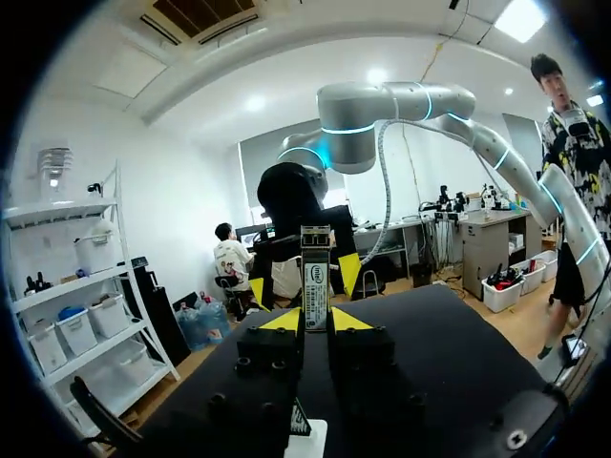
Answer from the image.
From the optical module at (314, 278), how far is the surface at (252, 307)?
245.9 cm
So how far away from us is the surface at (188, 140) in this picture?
232.7 cm
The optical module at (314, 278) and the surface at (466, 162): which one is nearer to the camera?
The optical module at (314, 278)
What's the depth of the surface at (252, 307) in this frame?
225.7 cm
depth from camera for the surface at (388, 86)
28.2 cm
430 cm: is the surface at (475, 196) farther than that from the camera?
No
